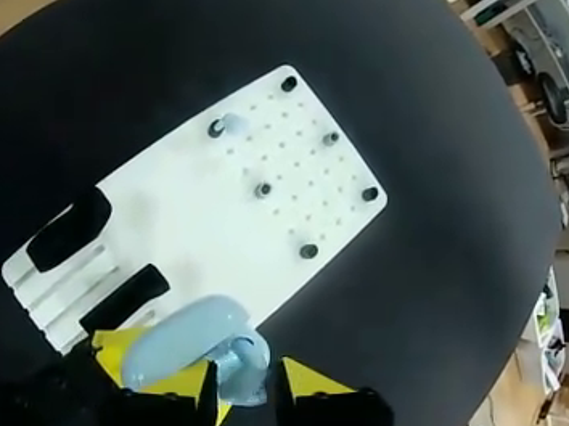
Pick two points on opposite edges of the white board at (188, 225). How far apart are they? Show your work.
Real size ≈ 15.6 cm
Endpoints: (138, 155), (258, 322)
Size in pixels = sqrt((258 - 138)^2 + (322 - 155)^2) = 206 px
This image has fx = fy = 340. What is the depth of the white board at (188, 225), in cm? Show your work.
Distance from the camera = focal length * real size / size in pixels = 340 * 15.6 / 206 = 25.7 cm
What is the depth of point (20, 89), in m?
0.212
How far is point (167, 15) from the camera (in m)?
0.254
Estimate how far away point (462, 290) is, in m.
0.338
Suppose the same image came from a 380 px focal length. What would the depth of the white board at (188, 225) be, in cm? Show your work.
Distance from the camera = focal length * real size / size in pixels = 380 * 15.6 / 206 = 28.8 cm
